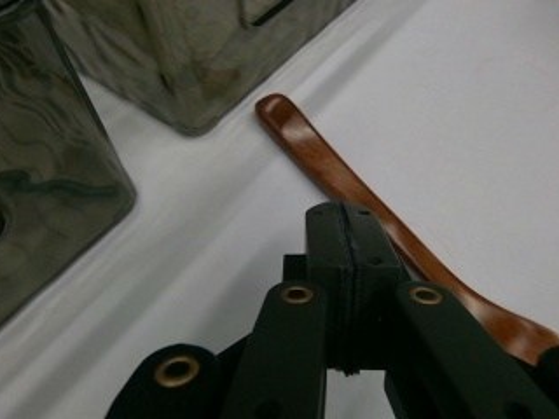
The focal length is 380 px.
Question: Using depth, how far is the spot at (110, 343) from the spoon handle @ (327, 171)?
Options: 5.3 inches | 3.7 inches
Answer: 3.7 inches

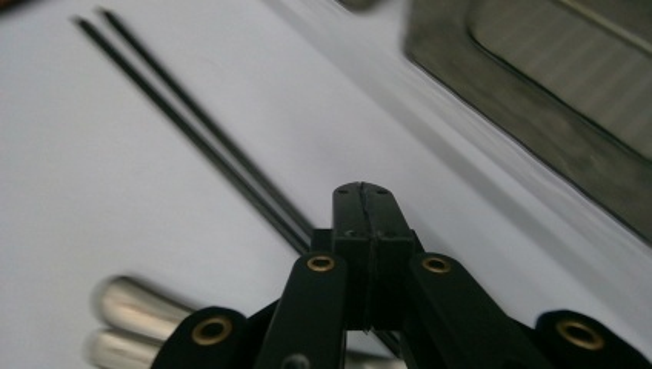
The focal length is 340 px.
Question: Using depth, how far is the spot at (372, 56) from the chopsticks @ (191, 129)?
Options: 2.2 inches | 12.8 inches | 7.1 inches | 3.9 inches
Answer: 3.9 inches

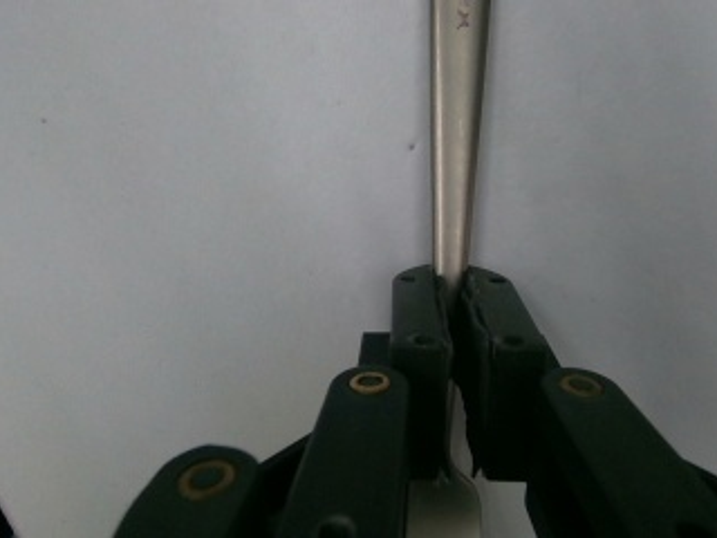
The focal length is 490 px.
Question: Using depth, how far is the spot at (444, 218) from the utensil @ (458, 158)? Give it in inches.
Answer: 0.5 inches

